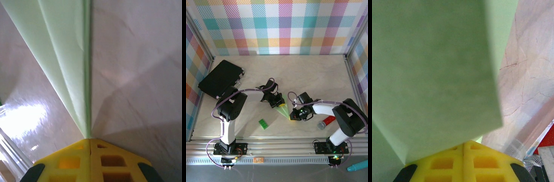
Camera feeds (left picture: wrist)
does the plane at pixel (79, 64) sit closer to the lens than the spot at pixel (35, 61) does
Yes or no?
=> Yes
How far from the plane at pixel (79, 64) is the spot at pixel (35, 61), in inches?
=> About 1.7 in
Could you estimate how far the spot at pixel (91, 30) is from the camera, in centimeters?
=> About 6.4 cm
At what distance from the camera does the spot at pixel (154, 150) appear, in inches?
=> About 2.6 in
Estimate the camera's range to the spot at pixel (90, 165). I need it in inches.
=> About 2.4 in
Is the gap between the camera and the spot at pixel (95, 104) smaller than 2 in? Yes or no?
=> No
